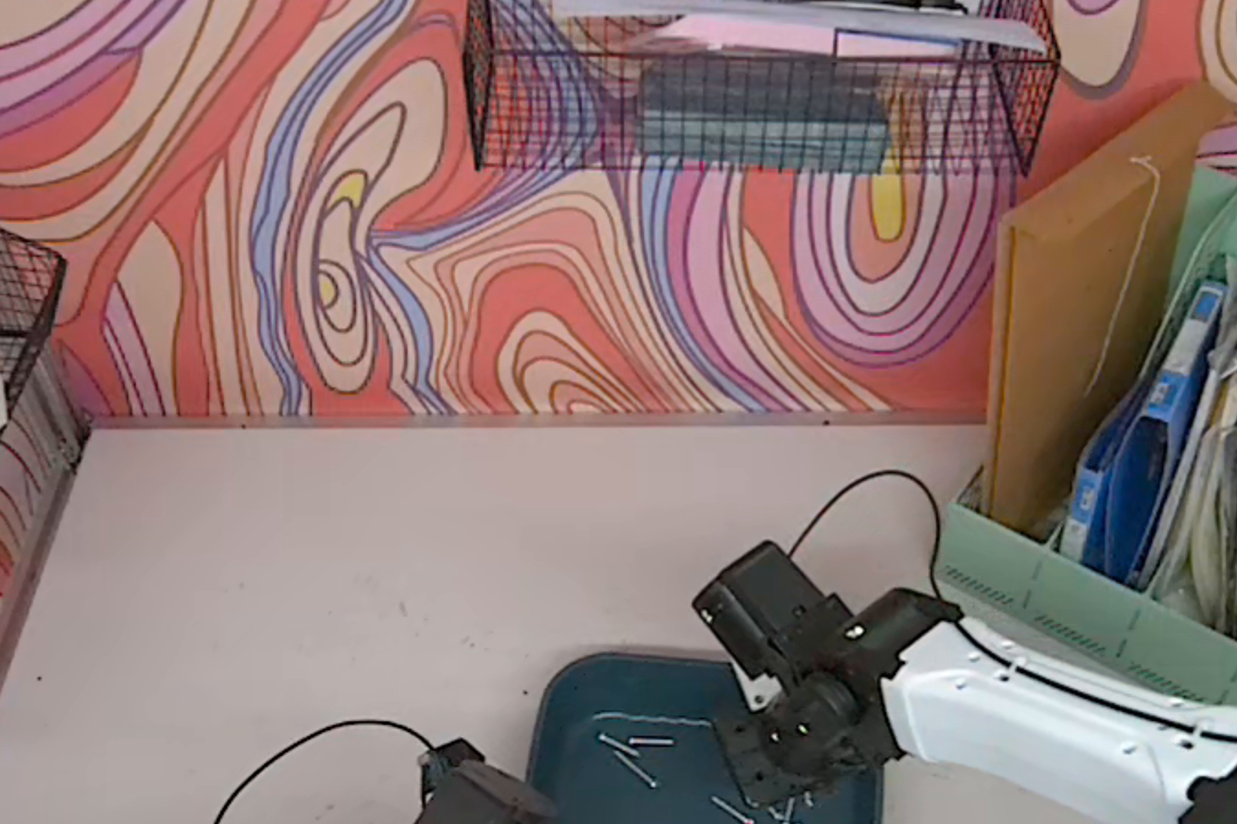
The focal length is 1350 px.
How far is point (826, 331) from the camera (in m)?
1.207
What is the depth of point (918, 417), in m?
1.250
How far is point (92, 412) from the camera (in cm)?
125.7
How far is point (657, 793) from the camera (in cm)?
98.4
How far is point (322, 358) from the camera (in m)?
1.214
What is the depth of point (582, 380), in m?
1.239
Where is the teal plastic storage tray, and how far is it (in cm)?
(623, 757), 100.4 cm
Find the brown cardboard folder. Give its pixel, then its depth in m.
(1087, 283), 0.981 m
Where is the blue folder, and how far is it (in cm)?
(1120, 490), 100.8 cm
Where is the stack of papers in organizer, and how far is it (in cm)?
(1232, 538), 95.6 cm
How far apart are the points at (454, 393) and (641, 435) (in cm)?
17.8
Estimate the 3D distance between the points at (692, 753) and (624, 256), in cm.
42.8
